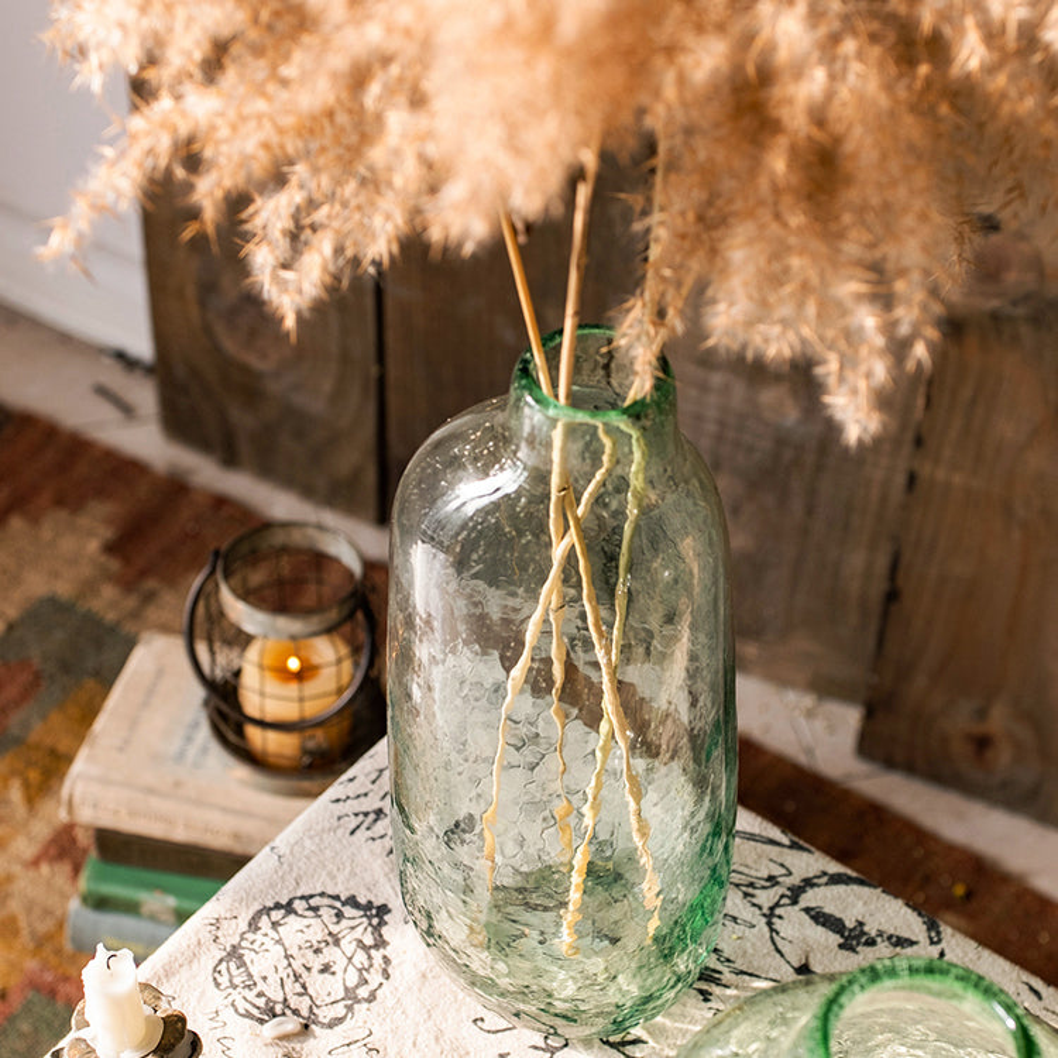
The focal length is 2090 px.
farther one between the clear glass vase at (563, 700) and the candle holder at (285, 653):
candle holder
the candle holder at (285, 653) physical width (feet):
0.4
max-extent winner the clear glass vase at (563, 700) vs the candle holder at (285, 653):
clear glass vase
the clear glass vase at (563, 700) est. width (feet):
0.5
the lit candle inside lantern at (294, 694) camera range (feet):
4.2
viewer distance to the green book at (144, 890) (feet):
4.5
